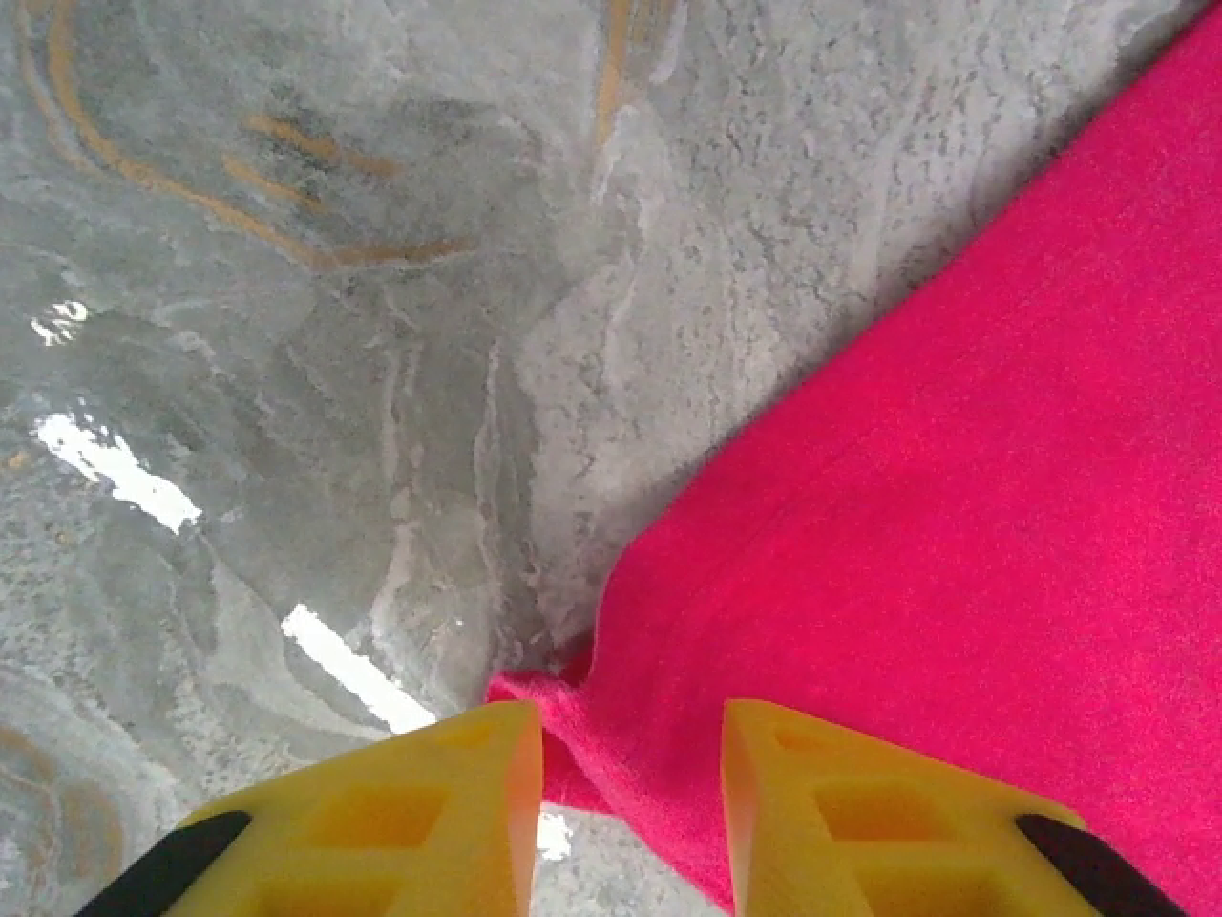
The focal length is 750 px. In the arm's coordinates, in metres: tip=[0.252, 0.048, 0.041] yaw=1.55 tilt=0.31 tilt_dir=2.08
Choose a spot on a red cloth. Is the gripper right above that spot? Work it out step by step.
Red cloth: pixel (951, 554)
Where the gripper would land: (584, 634)
Gap right in the image ≈ 0.064 m
Gap up in the image ≈ 0.007 m
Image right, in the arm's axes = (cos(yaw), sin(yaw)) = (cos(1.55), sin(1.55)) = (0.021, 1.000)
Image up, in the arm's axes = (-sin(yaw), cos(yaw)) = (-1.000, 0.021)
Move = gap right × image right + gap up × image up = 0.064 × (0.021, 1.000) + 0.007 × (-1.000, 0.021) = (-0.006, 0.064) m
Goal = tip + move = (0.252, 0.048) + (-0.006, 0.064) = (0.246, 0.112) m
Length of the move = √((-0.006)² + 0.064²) = 0.064 m
Lined up (within 0.02 m)? 0.064 ≥ 0.02, so no
